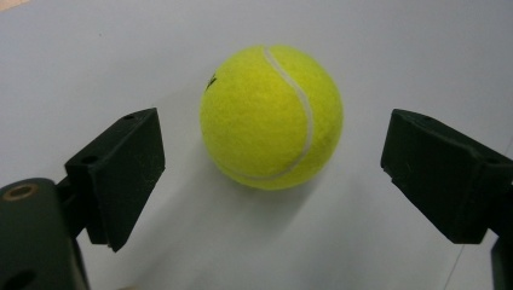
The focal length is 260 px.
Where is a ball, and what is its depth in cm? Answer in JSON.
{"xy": [271, 119], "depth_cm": 9.4}
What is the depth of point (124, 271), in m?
0.117
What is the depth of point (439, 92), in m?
0.201
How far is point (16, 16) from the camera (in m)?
0.168
